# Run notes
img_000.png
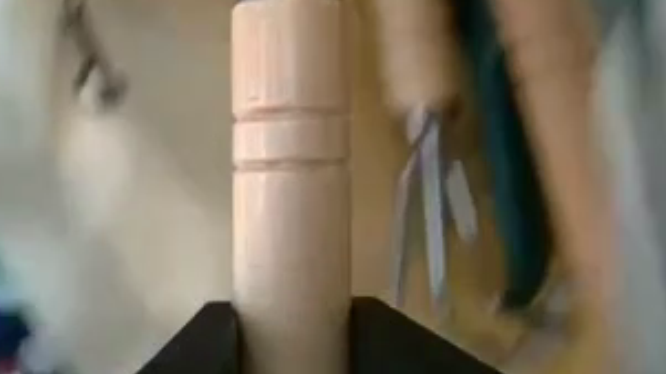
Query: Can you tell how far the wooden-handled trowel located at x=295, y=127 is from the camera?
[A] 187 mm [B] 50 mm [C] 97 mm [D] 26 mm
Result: C
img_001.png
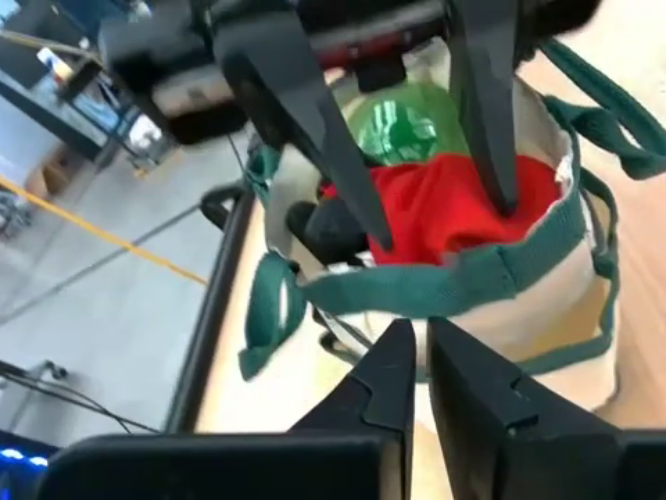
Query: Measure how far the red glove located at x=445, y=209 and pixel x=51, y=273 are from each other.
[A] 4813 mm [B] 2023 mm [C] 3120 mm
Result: A
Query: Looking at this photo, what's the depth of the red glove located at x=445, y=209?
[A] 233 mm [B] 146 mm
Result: B
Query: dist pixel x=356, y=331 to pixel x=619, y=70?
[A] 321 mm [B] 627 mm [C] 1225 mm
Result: A
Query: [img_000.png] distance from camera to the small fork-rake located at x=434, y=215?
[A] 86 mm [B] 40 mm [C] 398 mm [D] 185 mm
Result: D
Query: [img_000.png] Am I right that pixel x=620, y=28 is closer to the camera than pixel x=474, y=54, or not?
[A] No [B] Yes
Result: B
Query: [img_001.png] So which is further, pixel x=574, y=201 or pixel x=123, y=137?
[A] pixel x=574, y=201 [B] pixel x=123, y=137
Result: B
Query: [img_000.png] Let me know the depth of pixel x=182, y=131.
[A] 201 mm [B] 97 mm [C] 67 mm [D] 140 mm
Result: D
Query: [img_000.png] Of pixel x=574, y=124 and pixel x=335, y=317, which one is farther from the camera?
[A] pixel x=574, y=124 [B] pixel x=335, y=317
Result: A
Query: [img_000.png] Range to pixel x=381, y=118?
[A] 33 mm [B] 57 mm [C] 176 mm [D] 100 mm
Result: C
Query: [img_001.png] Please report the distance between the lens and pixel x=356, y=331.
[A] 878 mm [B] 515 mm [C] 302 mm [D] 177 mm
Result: D
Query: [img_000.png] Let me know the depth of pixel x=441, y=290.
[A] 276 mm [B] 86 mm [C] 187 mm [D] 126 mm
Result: C
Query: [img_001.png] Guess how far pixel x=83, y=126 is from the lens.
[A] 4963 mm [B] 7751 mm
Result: A
